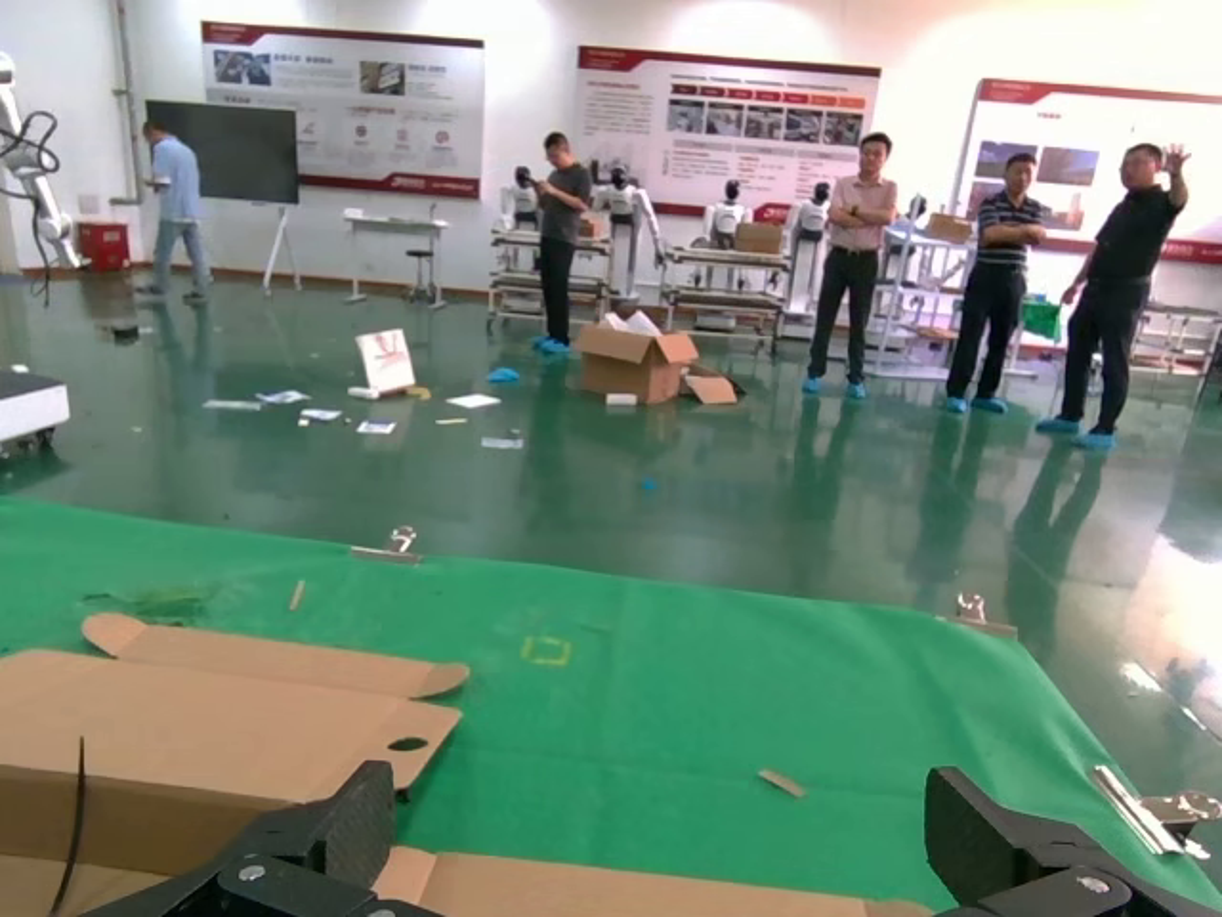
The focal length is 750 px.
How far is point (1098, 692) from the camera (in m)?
1.76
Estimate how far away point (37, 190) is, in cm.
271.2
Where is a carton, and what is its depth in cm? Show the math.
Position in the image: (625, 362)
Edges: (583, 359), (680, 370)
Size in the image = √((680 - 583)² + (370 - 359)²) = 98 px
Real size ≈ 56.1 cm
Depth = focal length × real size / size in the image = 750 × 56.1 / 98 = 429.3 cm
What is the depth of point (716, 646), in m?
0.66
